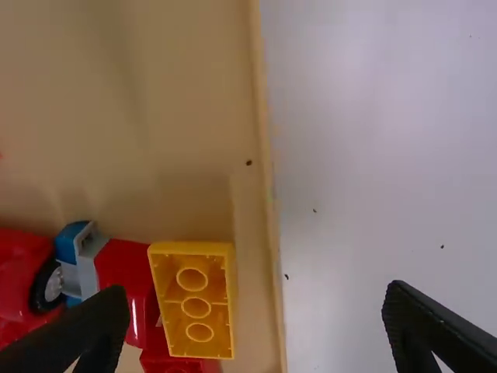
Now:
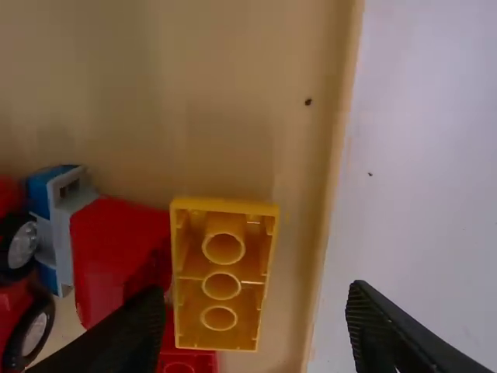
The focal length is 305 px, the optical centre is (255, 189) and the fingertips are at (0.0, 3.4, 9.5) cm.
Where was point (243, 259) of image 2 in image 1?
[208, 287]
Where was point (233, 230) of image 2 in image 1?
[196, 266]
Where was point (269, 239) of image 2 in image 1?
[224, 272]
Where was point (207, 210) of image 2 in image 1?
[175, 253]
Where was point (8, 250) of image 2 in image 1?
[45, 289]
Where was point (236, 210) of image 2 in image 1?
[196, 252]
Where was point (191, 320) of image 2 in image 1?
[179, 334]
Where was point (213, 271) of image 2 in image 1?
[187, 296]
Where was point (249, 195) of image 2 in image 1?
[216, 232]
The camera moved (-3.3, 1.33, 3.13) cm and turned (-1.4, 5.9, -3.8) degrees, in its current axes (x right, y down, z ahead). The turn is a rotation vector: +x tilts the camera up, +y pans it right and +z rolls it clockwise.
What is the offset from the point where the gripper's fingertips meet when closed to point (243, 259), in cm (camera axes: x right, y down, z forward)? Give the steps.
Match in image 1: (208, 287)
Lens distortion: small
With the camera's turn undone = (208, 287) rotated by (1.4, -5.9, 3.8) degrees = (169, 277)
Disparity in x = 169 - 243 = -74 px
Pixels from centre = 169 - 255 = -86 px
Depth = (focal length * move right - pixels from centre * move ahead) / disparity = (305 * (-3.3) - (-86) * 3.13) / (-74) = (-1006.5 - (-269.18)) / (-74) = -737.32 / (-74) = 10.0 cm
Right of the camera = (x - centre x) * depth / focal length = (243 - 255) * 10.0 / 305 = -0.4 cm
Down from the camera = (y - centre y) * depth / focal length = (259 - 189) * 10.0 / 305 = 2.3 cm
From the fingertips = (right, down, depth) - fingertips = (-0.4, 2.3, 10.0) - (0.0, 3.4, 9.5) = (-0.4, -1.1, 0.5) cm
Would the fingertips close on that exact spot? maybe
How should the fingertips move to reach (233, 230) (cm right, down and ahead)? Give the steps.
Match in image 1: (196, 266)
Lens distortion: small
With the camera's turn undone = (196, 266) rotated by (1.4, -5.9, 3.8) degrees = (158, 255)
Disparity in x = 158 - 233 = -75 px
Pixels from centre = 158 - 255 = -97 px
Depth = (focal length * move right - pixels from centre * move ahead) / disparity = (305 * (-3.3) - (-97) * 3.13) / (-75) = (-1006.5 - (-303.61)) / (-75) = -702.89 / (-75) = 9.4 cm
Right of the camera = (x - centre x) * depth / focal length = (233 - 255) * 9.4 / 305 = -0.7 cm
Down from the camera = (y - centre y) * depth / focal length = (230 - 189) * 9.4 / 305 = 1.3 cm
From the fingertips = (right, down, depth) - fingertips = (-0.7, 1.3, 9.4) - (0.0, 3.4, 9.5) = (-0.7, -2.1, -0.1) cm
Would the fingertips close on that exact spot? no
